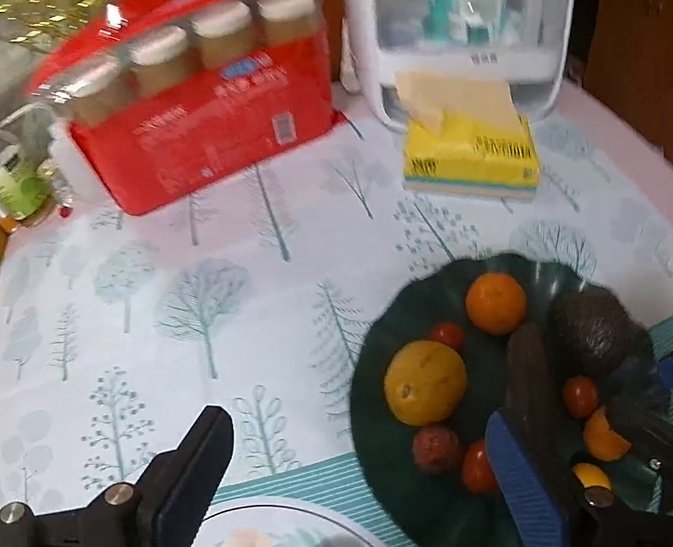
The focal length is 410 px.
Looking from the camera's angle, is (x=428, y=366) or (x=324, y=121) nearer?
(x=428, y=366)

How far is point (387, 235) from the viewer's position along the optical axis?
0.370m

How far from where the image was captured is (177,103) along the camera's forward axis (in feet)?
1.142

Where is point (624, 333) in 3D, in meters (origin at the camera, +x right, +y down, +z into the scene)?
(0.195, 0.037, 0.223)

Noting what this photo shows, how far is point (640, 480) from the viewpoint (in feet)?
0.617

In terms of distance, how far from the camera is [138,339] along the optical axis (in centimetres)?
33.6

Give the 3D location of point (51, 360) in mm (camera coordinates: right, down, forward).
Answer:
(-293, 81, 335)

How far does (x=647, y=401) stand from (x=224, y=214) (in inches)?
16.75

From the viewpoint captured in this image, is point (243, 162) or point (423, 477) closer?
point (423, 477)

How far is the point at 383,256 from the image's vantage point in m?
0.355

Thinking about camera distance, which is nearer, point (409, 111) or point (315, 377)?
point (315, 377)

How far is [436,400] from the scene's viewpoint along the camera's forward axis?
8.95 inches

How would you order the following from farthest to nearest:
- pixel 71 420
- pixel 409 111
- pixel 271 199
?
pixel 271 199 > pixel 409 111 > pixel 71 420

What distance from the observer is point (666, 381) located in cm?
14.4

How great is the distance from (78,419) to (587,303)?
0.422 m

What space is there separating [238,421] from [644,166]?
0.542 m

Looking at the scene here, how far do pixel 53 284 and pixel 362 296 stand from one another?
0.365 metres

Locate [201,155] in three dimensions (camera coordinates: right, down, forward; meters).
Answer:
(-0.146, -0.129, 0.411)

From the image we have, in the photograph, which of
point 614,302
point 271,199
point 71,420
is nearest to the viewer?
point 614,302

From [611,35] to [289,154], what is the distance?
194.9 centimetres

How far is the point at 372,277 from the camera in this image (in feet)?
1.127

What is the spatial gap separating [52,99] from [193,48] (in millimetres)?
147

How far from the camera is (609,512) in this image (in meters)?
0.061
